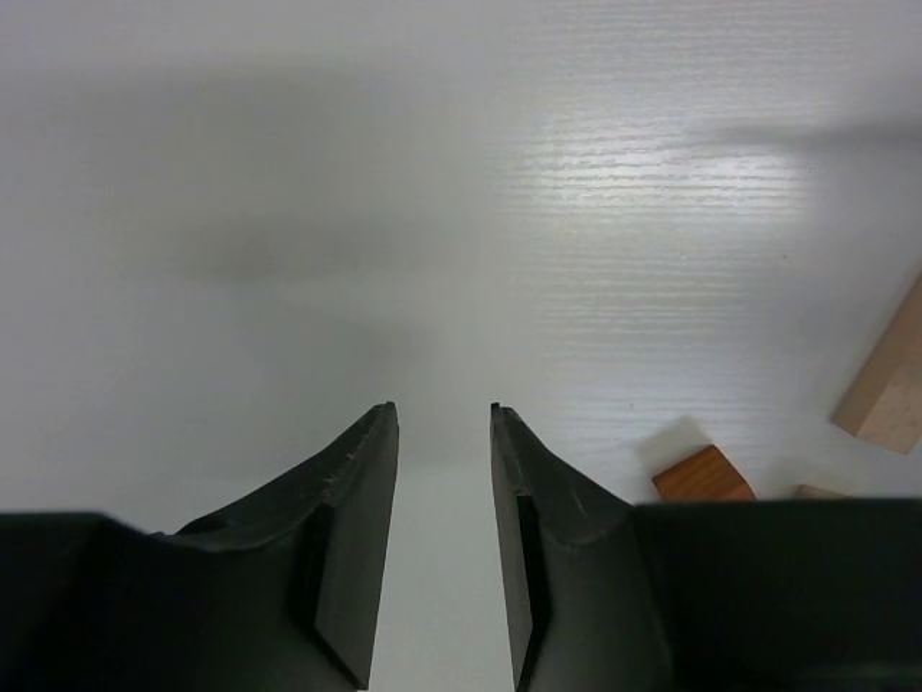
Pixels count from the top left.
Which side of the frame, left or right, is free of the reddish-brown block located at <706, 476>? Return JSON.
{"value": "left"}
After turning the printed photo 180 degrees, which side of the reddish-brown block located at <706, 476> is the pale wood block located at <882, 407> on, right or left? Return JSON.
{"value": "left"}
